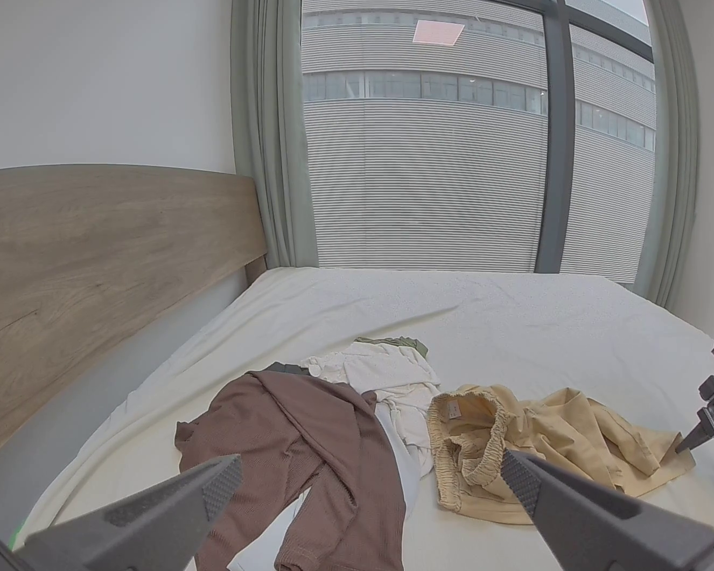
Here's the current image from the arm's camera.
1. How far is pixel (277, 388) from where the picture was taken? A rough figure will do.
approximately 44 centimeters
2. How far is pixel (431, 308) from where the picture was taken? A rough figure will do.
approximately 89 centimeters
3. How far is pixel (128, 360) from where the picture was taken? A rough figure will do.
approximately 52 centimeters
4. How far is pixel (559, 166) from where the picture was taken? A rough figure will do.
approximately 127 centimeters
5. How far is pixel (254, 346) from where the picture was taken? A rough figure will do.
approximately 67 centimeters
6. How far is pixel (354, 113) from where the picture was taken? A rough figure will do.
approximately 137 centimeters
